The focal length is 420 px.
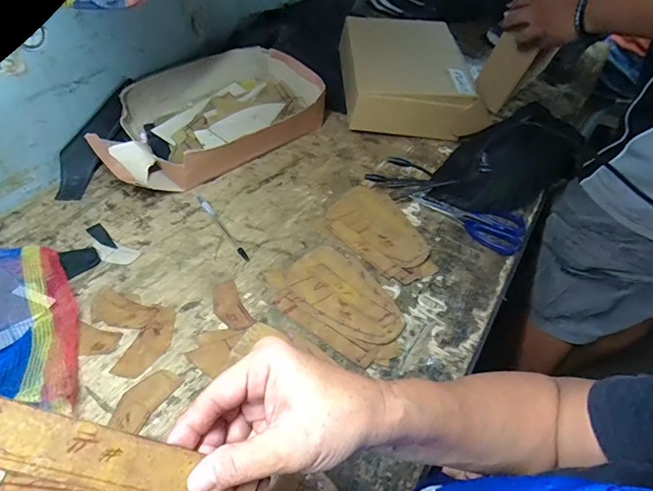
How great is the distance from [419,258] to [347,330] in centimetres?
15.2

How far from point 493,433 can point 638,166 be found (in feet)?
1.796

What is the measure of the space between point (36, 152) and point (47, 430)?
537 millimetres

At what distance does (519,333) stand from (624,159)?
414 mm

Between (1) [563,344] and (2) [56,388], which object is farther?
(1) [563,344]

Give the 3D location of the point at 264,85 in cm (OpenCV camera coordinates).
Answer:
(-10.6, -27.5, 72.0)

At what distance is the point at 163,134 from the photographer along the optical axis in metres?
0.659

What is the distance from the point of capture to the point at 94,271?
518mm

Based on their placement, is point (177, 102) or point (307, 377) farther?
point (177, 102)

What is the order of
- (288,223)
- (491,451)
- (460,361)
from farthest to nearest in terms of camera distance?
(288,223) > (460,361) > (491,451)

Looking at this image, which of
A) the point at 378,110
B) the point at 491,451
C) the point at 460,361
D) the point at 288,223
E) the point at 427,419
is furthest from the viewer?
the point at 378,110

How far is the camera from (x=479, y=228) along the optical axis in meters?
0.613

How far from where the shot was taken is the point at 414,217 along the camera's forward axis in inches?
24.93

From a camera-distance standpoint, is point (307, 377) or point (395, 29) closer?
point (307, 377)

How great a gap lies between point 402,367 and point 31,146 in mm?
573

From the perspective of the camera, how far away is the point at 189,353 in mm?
459

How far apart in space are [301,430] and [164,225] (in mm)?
447

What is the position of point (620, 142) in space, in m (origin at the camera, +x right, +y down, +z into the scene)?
(0.483, -0.169, 0.689)

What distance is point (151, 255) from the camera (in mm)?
546

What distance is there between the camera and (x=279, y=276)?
530 mm

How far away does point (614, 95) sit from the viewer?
1.345 metres

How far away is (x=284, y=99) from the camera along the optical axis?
2.405 feet

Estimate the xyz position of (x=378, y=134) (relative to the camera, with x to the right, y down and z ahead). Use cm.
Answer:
(9.1, -19.5, 73.6)
